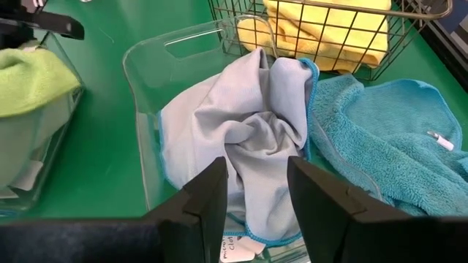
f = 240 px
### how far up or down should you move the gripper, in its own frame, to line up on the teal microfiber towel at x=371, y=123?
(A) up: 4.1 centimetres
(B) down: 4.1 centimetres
B

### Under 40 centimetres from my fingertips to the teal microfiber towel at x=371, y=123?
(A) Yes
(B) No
A

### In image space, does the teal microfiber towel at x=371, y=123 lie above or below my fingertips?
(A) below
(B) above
B

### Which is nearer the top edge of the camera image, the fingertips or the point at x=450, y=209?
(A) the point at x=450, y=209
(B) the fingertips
B

